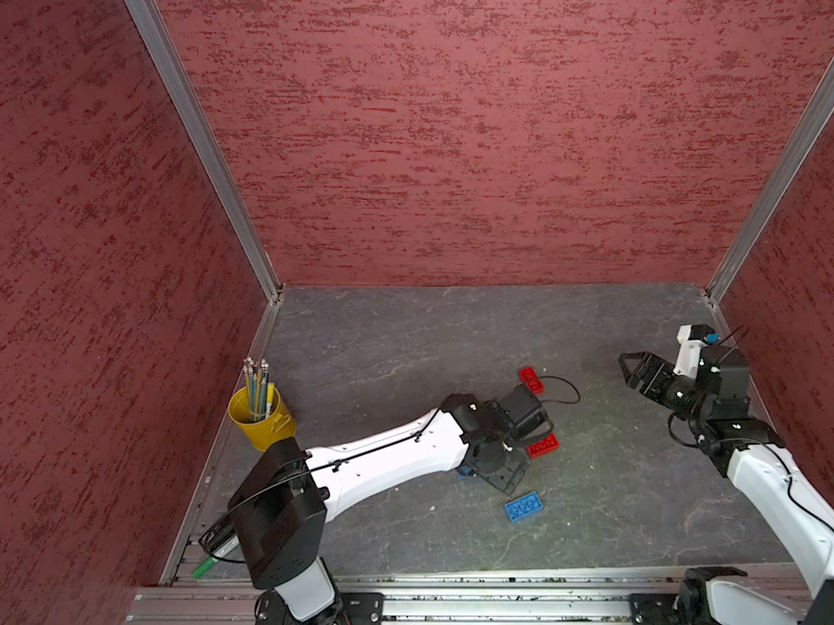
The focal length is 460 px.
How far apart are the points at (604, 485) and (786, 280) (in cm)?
60.1
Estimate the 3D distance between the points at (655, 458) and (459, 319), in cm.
55.0
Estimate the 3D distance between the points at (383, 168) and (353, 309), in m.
0.375
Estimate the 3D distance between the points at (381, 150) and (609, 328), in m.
0.676
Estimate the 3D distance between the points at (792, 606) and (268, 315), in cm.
121.3
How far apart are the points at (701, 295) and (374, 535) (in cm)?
101.3
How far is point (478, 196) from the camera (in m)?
1.039
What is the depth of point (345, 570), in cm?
80.4
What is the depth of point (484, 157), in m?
0.964
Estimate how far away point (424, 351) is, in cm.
111.0
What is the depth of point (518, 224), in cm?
110.0
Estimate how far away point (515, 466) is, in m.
0.725
